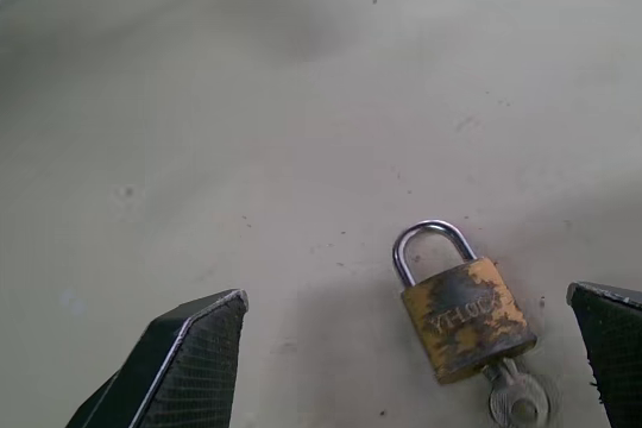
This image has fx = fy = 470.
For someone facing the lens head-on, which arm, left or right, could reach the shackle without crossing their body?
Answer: left
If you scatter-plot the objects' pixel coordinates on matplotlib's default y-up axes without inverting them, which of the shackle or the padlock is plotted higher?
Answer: the padlock
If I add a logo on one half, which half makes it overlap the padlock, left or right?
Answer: right
